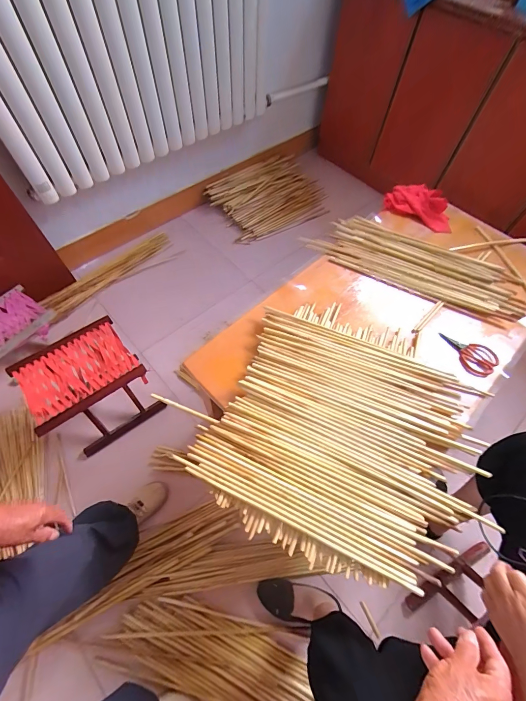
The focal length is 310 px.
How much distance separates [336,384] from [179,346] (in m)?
0.73

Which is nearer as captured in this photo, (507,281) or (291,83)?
(507,281)

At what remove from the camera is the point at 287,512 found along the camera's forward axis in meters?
0.61

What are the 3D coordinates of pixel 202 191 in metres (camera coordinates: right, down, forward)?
(-0.302, -0.790, 1.563)

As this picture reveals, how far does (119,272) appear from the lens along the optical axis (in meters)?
1.41

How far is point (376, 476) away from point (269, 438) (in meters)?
0.23

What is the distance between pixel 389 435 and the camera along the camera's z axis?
2.258 ft

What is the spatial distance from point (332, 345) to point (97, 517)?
0.76 m

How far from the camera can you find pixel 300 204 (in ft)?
5.18

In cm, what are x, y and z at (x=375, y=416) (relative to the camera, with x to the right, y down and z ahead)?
(25.3, 14.9, 70.9)

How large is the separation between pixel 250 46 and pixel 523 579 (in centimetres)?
145.1

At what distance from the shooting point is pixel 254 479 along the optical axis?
63.7cm

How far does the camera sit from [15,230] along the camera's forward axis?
115.3cm

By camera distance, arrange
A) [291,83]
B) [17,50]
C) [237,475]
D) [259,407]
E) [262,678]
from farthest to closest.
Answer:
[291,83] > [17,50] > [262,678] > [259,407] > [237,475]

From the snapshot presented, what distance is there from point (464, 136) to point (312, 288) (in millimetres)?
927

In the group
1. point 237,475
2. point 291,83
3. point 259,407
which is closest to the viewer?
point 237,475

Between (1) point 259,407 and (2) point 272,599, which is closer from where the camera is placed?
(1) point 259,407

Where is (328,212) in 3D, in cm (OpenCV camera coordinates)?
(32.2, -68.3, 155.3)

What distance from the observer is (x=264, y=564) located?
2.942 feet

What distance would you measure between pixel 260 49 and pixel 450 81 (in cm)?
67.2

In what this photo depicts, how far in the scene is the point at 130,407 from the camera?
109.6 centimetres

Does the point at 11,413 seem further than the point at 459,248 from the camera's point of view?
Yes

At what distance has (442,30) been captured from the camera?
39.51 inches
